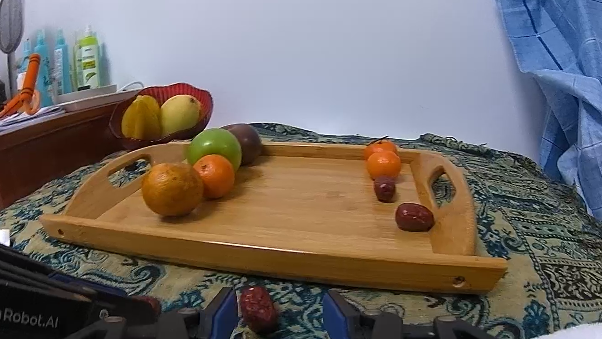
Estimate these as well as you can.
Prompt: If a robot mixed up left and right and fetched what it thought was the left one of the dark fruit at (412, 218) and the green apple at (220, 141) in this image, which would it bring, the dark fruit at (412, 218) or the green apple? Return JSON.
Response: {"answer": "the dark fruit"}

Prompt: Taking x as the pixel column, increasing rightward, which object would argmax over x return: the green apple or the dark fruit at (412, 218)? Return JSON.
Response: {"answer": "the dark fruit"}

